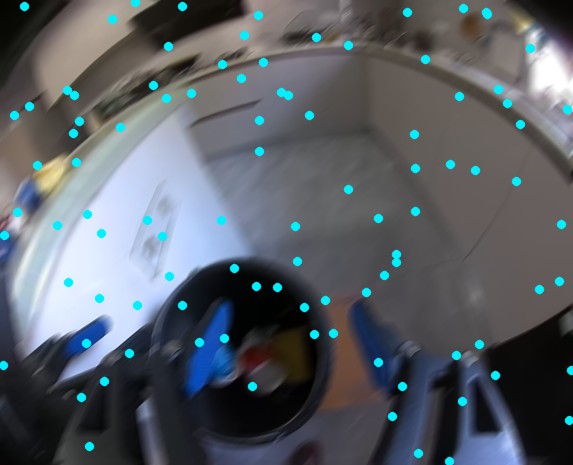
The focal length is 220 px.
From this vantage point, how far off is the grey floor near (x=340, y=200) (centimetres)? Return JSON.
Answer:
{"value_cm": 118.5}
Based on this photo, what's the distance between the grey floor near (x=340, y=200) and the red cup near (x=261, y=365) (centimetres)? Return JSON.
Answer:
{"value_cm": 103.4}
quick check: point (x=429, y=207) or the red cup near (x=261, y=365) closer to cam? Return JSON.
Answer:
{"value": "red cup near (x=261, y=365)"}
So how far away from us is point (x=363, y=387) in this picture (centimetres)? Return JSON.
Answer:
{"value_cm": 34.2}
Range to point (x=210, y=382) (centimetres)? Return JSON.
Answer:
{"value_cm": 29.2}
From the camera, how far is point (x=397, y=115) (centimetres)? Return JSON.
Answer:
{"value_cm": 101.6}
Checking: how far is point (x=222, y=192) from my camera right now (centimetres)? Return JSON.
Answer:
{"value_cm": 141.5}
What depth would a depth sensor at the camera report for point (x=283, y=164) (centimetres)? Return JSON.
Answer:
{"value_cm": 147.5}
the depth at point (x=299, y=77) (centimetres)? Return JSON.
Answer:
{"value_cm": 115.8}
